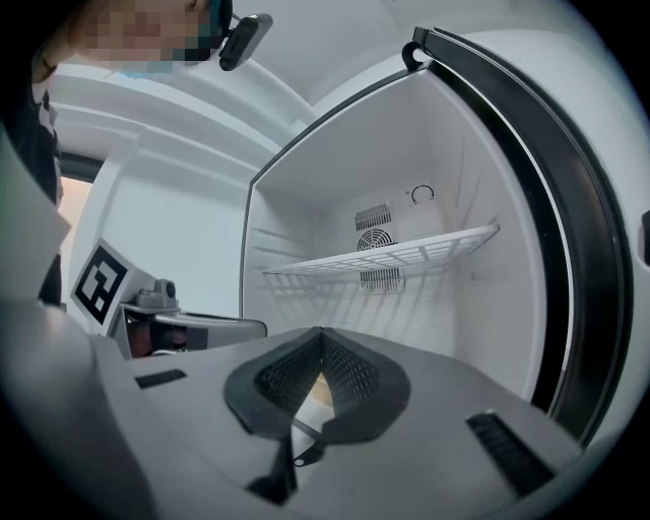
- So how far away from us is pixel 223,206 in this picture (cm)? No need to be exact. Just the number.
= 74
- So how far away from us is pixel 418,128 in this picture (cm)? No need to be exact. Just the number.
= 18
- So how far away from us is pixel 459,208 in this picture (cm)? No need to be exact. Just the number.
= 18
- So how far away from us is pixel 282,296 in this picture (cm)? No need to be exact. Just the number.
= 33
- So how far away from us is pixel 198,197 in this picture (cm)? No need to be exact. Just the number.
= 64
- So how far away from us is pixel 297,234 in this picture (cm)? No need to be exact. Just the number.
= 39
